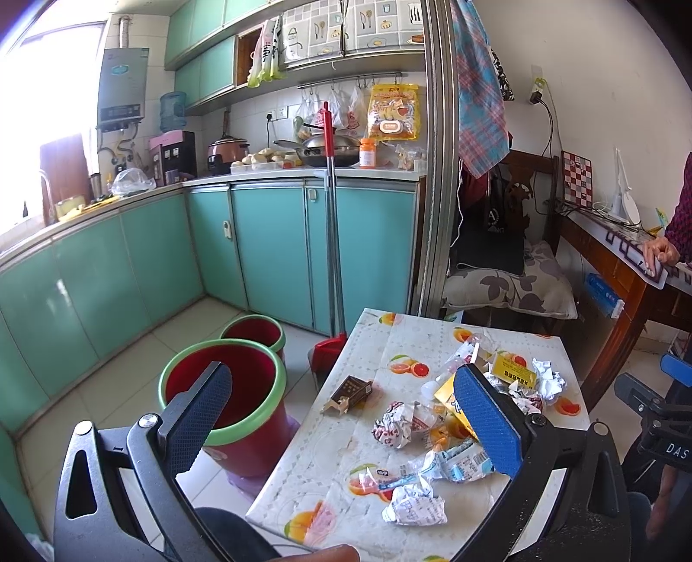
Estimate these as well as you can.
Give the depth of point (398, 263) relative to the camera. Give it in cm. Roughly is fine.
93 centimeters
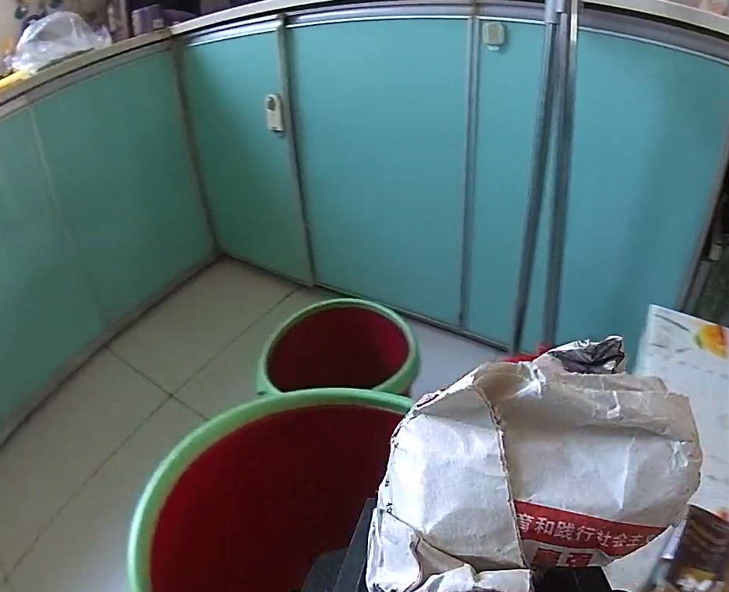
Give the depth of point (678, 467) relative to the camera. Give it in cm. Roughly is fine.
6 centimeters
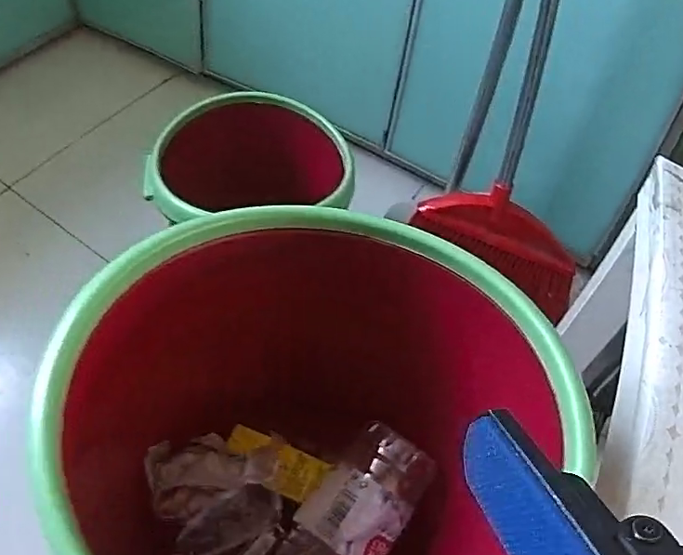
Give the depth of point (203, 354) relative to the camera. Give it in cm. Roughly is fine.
34 centimeters
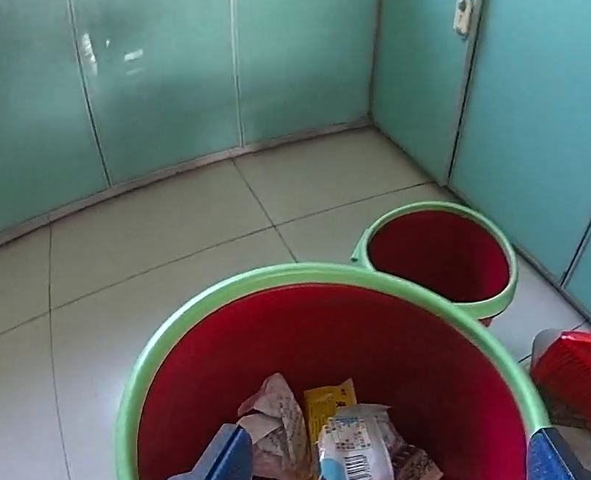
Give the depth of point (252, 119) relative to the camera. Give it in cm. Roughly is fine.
132 centimeters
